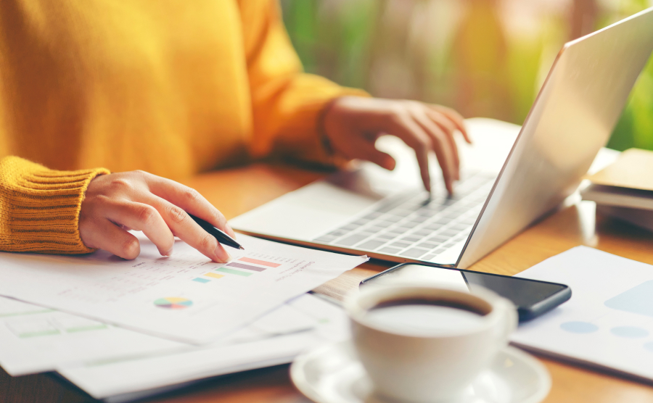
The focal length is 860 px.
Input: Distance of the laptop keyboard from the lens in inches? No need to be exact. Number only.
Output: 31
Input: Find the distance between the black pen and the camera. Use inches. No need to be exact. Number only.
Output: 27
Input: What is the depth value of the black smartphone in inches? No need to be exact. Number only.
Output: 24
Input: I'm wondering how far the black smartphone at (498, 283) is from the laptop keyboard at (416, 222). Use inches. No need to be exact. Number only.
Output: 7
Input: How far from the camera would you say the spot at (94, 156) is in inches? No need to be exact. Number only.
Output: 37
Input: Compute the depth of the spot at (64, 39) in camera coordinates. Use inches. No need to be exact. Number only.
Output: 34
